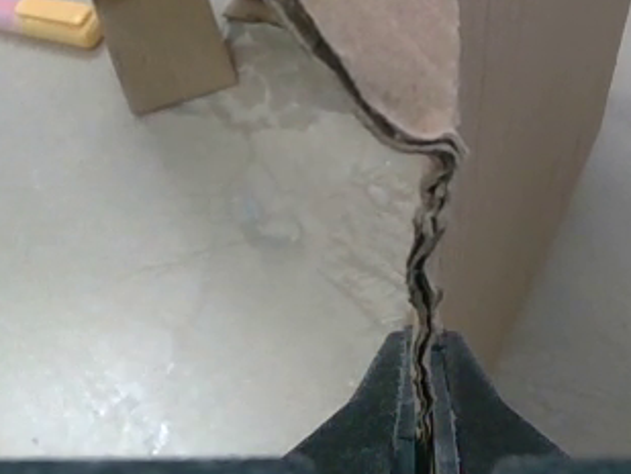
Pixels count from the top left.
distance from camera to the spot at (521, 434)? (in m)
Maybe 0.092 m.

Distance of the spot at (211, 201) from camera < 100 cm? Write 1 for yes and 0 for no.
1

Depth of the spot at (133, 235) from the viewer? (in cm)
It's about 43.1 cm away.

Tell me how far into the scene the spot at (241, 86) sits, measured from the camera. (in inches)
18.3 in or so.

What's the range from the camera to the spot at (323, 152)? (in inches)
The depth is 17.3 in.

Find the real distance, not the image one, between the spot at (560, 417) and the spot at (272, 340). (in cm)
Approximately 12.7 cm.

